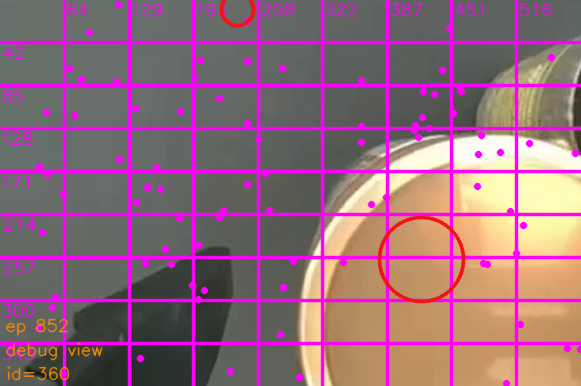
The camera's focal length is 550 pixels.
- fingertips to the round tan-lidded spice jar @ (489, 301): 2.8 cm
